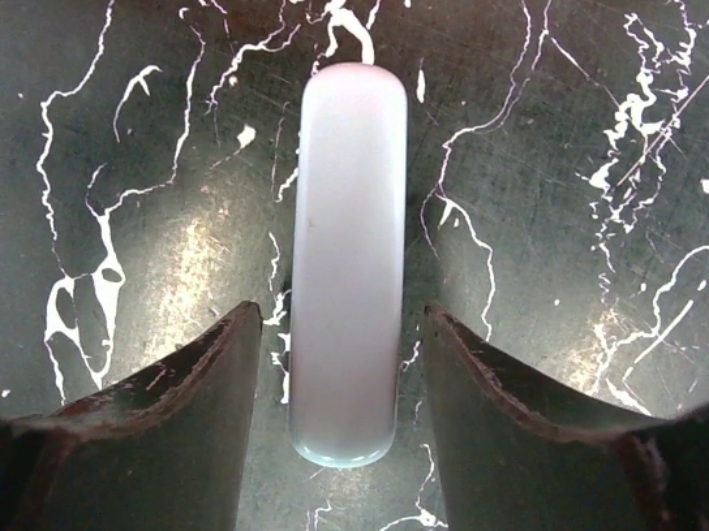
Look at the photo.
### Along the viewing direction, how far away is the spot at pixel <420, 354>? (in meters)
Around 0.176 m

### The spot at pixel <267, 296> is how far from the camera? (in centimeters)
Around 17.3 cm

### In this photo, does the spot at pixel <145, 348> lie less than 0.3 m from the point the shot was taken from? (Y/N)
Y

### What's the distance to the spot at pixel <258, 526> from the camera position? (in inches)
Around 7.2 in

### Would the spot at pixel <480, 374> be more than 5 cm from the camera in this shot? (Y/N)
Y

